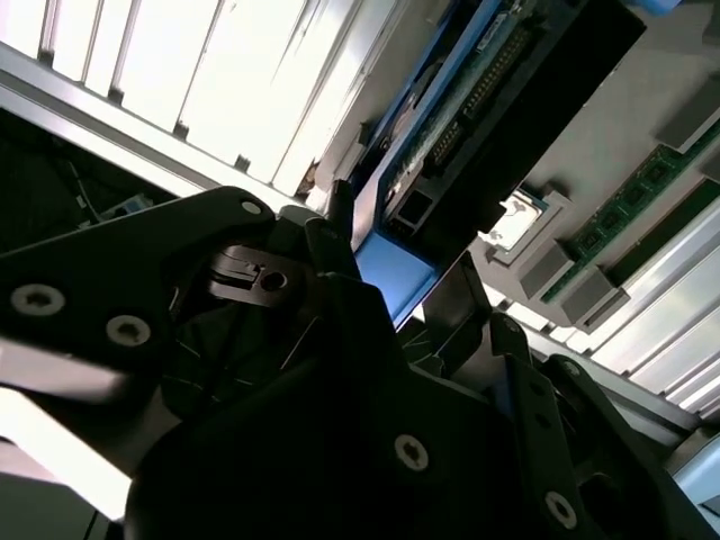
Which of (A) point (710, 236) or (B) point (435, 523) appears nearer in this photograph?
(B) point (435, 523)

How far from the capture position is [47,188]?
1.18m

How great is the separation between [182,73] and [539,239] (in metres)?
0.23

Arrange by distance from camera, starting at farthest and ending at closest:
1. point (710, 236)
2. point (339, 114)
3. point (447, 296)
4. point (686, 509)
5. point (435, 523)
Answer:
point (710, 236)
point (339, 114)
point (447, 296)
point (686, 509)
point (435, 523)

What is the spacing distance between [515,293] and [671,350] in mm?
137

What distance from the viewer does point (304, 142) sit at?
26.1cm

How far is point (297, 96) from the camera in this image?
247mm

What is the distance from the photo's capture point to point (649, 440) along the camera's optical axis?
14.81 inches

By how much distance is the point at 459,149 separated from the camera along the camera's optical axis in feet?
0.34

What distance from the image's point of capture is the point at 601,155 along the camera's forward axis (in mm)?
247

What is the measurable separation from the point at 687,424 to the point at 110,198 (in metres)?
1.29

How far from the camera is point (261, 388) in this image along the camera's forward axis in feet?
0.24

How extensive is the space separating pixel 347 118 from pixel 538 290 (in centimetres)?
15.2

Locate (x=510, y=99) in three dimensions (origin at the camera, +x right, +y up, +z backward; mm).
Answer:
(33, 37, -97)

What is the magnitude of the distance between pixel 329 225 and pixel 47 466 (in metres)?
0.08

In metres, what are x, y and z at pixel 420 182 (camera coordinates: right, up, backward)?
(0.015, 0.021, -0.109)

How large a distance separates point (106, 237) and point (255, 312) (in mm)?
36

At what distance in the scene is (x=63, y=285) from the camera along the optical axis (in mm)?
66

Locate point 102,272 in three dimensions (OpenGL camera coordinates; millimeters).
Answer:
(-42, -1, -72)

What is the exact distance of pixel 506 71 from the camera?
0.10 meters

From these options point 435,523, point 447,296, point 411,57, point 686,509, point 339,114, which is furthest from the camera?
point 339,114

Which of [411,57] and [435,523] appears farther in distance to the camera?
[411,57]

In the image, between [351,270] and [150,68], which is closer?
[351,270]
